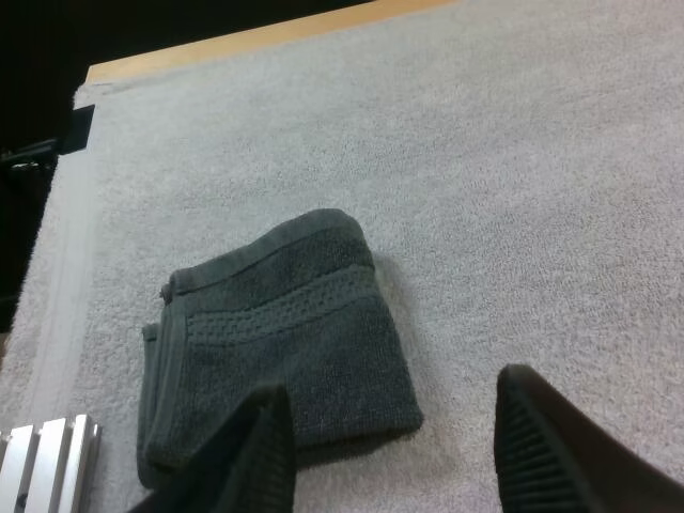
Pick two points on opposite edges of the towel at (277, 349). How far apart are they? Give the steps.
True span ≈ 14.1 cm
Endpoints: (142, 391), (389, 315)
Span in pixels = √((389 - 142)² + (391 - 315)²) = 258 px
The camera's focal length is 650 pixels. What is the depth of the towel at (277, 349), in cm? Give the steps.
Depth = focal length × true span / span in pixels = 650 × 14.1 / 258 = 35.5 cm
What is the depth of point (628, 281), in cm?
37.1
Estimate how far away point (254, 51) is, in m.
0.663
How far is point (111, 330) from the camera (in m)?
0.423
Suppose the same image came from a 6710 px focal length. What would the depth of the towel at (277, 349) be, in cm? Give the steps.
Depth = focal length × true span / span in pixels = 6710 × 14.1 / 258 = 366.7 cm
